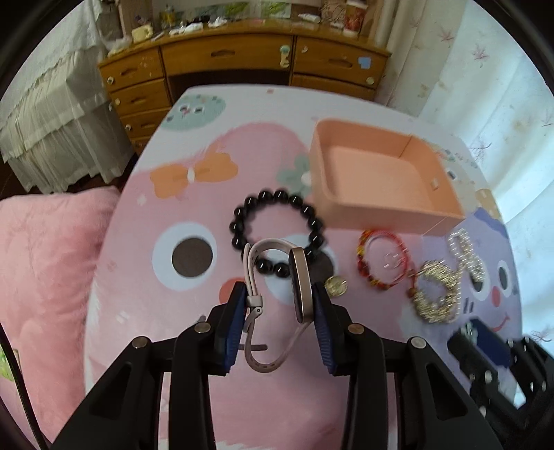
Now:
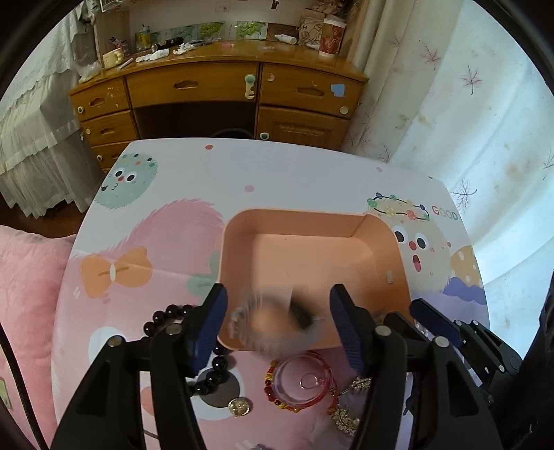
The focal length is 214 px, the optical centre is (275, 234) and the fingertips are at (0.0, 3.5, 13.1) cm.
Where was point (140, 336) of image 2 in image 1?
[227, 223]
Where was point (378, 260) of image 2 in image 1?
[423, 175]
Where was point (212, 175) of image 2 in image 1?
[279, 108]
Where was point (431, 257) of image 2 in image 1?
[460, 186]
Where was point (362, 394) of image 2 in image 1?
[432, 280]
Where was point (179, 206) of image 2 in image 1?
[256, 125]
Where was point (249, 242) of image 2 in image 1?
[325, 150]
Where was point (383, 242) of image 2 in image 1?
[426, 158]
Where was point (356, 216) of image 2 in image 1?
[404, 136]
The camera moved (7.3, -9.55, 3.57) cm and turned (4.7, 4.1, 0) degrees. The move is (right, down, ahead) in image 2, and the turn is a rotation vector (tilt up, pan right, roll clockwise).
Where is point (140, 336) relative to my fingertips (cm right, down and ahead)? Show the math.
Match in image 1: (227, 223)
Lens distortion: too large to triangulate
Estimated depth ≈ 16.5 cm
Right of the camera ≈ -13.6 cm
Down from the camera ≈ 10.3 cm
From the fingertips = (right, down, depth) - fingertips = (-13.6, 10.3, 16.5) - (0.0, 3.5, 13.1) = (-13.6, 6.8, 3.4) cm
Is that point where the fingertips would close? no
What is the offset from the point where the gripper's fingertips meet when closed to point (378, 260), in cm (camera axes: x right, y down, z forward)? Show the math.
Match in image 1: (423, 175)
Lens distortion: too large to triangulate
Estimated depth ≈ 22.6 cm
Right of the camera ≈ 11.9 cm
Down from the camera ≈ 3.0 cm
From the fingertips = (right, down, depth) - fingertips = (11.9, 3.0, 22.6) - (0.0, 3.5, 13.1) = (11.9, -0.5, 9.5) cm
Is that point where the fingertips would close? no
